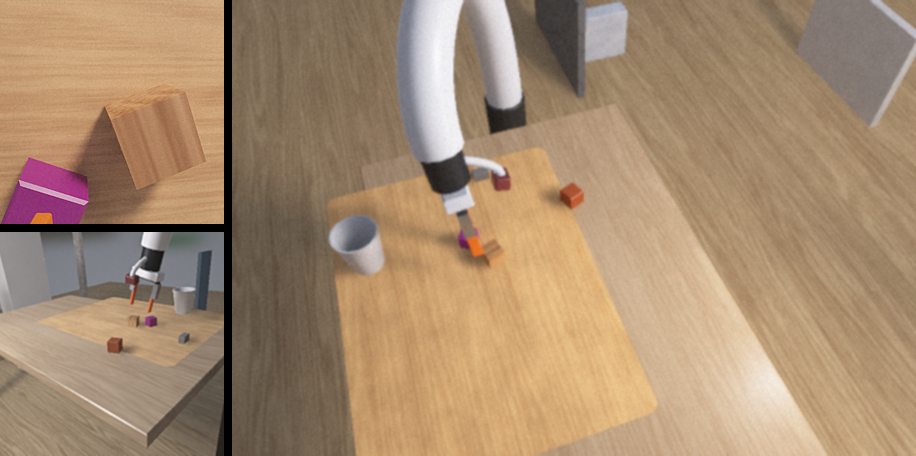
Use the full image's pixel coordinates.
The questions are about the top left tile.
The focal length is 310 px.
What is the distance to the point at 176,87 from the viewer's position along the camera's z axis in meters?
0.155

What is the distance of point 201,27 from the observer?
150mm

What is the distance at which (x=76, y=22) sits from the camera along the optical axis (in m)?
0.144

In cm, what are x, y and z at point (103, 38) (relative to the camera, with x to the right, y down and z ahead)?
(-0.4, -3.5, 14.7)

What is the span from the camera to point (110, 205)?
16.4cm

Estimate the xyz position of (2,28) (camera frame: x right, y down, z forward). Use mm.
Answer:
(-48, -37, 142)

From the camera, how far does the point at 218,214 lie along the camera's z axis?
0.173 metres

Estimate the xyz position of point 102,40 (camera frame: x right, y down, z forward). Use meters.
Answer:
(-0.004, -0.034, 0.147)

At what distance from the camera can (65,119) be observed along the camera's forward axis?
153 millimetres

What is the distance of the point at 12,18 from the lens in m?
0.141

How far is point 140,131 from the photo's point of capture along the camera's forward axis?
124mm

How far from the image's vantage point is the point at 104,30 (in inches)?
5.76
